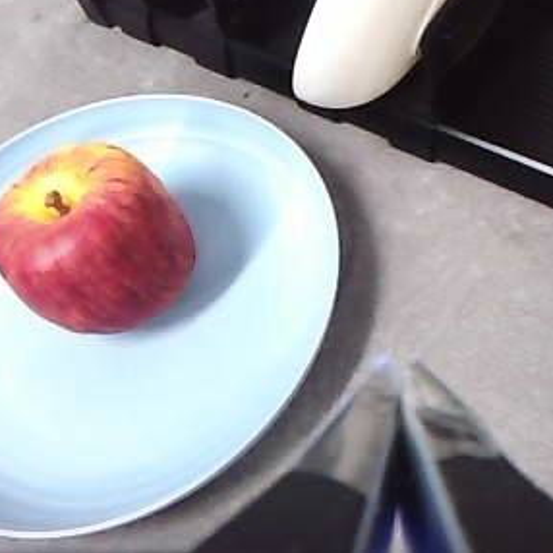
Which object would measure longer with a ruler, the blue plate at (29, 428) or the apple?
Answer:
blue plate
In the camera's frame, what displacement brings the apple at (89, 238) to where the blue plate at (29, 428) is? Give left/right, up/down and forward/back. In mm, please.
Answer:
35 left / 76 down / 32 forward
